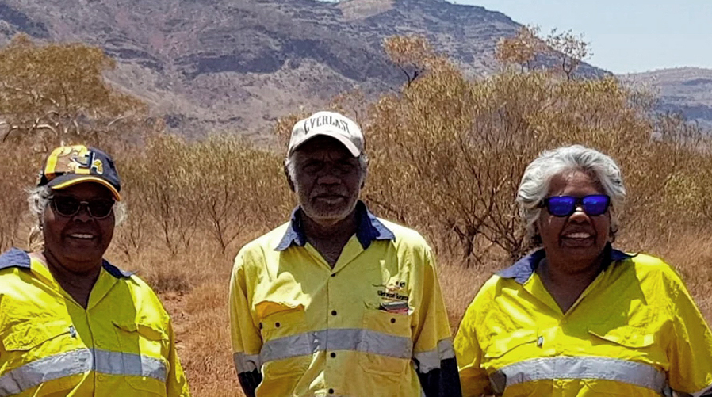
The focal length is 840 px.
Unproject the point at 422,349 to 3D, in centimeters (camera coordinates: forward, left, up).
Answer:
(280, -22, -50)

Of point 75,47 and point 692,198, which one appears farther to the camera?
point 75,47

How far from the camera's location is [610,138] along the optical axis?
11.9 meters

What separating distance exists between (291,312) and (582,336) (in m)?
0.93

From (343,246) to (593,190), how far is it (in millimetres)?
855

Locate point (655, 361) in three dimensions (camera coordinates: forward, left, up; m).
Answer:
(2.62, -0.92, -0.50)

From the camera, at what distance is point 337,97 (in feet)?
64.5

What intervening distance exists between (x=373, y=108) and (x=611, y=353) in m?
12.6

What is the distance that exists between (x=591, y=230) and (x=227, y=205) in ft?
44.8

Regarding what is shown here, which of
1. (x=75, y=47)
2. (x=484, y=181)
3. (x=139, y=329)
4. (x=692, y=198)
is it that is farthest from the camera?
(x=75, y=47)

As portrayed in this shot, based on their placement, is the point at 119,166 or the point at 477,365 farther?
the point at 119,166

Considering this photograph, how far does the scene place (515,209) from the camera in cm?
1164

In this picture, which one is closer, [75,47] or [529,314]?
[529,314]

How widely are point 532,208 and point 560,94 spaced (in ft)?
32.8

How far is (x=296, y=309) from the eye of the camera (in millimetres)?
2717

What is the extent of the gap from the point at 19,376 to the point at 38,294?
0.82 ft

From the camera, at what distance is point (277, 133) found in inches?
690

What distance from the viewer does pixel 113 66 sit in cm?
3371

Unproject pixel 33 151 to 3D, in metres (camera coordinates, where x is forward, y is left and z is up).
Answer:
(18.32, 7.13, 1.04)

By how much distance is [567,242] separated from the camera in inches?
110

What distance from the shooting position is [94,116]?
33.3 m

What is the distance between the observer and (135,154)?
21080mm

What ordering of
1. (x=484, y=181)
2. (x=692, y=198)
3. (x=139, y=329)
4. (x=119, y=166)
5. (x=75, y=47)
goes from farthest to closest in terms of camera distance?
(x=75, y=47) → (x=119, y=166) → (x=692, y=198) → (x=484, y=181) → (x=139, y=329)
